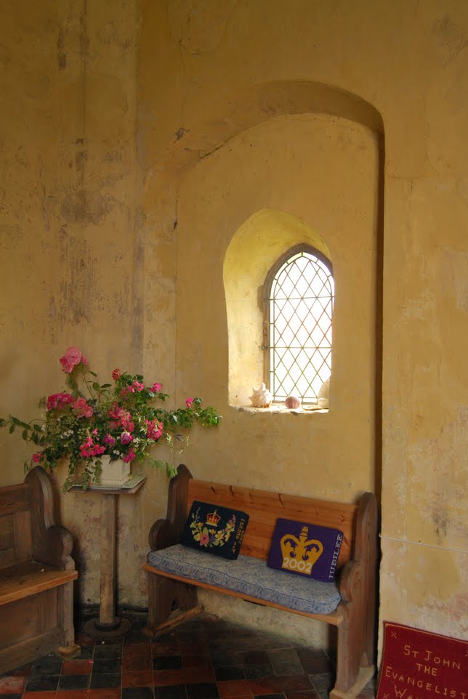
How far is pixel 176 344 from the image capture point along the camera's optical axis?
507 cm

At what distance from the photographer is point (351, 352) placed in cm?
416

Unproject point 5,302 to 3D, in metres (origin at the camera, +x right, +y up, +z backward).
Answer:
(-1.73, 0.36, -4.61)

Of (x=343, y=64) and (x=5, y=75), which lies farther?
(x=5, y=75)

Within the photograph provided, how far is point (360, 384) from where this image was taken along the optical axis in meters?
4.12

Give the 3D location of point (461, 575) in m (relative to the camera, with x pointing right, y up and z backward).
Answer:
(1.30, -1.29, -3.46)

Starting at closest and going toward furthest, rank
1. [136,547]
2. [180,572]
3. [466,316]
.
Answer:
[466,316] < [180,572] < [136,547]

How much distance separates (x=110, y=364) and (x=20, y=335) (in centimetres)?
71

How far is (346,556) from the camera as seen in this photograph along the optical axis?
3994 millimetres

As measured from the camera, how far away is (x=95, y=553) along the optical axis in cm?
486

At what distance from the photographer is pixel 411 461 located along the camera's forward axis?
12.0ft

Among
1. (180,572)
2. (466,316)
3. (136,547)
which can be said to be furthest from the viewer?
(136,547)

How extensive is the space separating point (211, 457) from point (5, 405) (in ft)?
5.36

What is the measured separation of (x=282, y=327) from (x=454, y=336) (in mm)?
1786

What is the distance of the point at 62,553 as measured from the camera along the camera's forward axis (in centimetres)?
429

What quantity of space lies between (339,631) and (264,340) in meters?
2.36

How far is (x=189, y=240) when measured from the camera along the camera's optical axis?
502 cm

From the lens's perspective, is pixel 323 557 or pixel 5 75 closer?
pixel 323 557

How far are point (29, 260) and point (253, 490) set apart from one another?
248 cm

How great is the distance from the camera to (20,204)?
186 inches

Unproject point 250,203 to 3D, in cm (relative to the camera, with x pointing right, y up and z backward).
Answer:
(13, 112, -468)

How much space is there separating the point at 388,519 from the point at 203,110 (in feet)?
10.4

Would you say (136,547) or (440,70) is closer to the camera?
(440,70)
